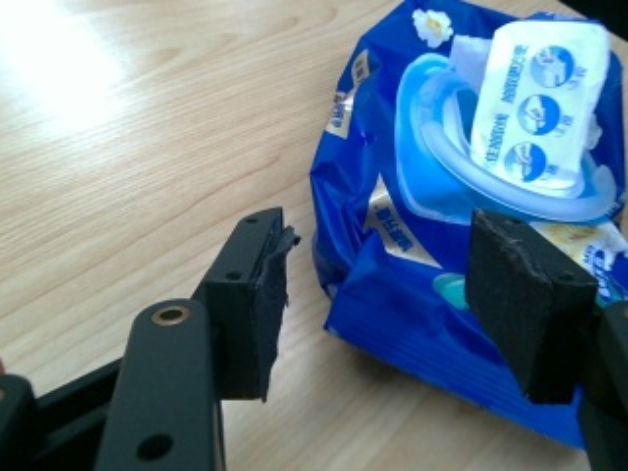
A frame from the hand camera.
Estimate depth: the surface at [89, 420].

6.3 cm

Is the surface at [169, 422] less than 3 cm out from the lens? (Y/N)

N

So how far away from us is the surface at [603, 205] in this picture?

14.3 cm

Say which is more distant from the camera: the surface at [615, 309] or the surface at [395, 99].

the surface at [395, 99]

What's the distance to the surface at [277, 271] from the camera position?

9.0 cm

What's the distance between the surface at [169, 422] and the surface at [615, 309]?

6.8 cm

